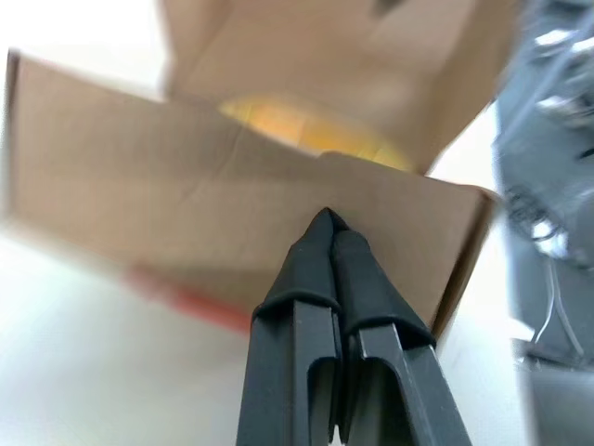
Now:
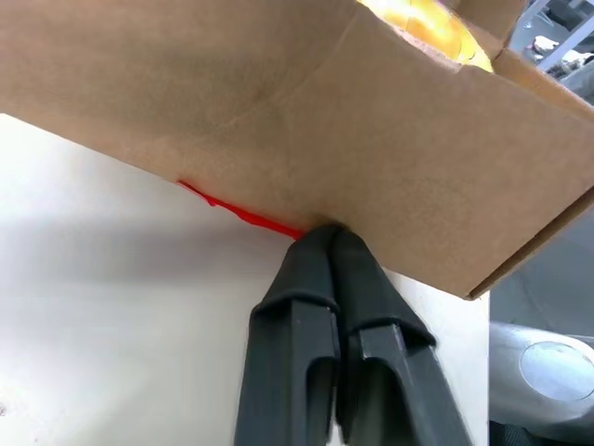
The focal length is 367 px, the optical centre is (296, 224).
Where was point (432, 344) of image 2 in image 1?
on the gripper
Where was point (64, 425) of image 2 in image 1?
out of view
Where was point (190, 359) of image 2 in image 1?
out of view
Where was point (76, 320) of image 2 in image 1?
out of view
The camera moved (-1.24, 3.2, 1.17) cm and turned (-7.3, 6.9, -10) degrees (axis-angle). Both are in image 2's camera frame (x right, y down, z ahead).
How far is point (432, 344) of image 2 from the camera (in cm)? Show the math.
Same point in image 1: it moves with the camera, so can't triangulate
Estimated depth ~ 6.4 cm
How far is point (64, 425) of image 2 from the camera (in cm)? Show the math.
Same point in image 1: out of view, so can't triangulate
Estimated depth ~ 8.3 cm
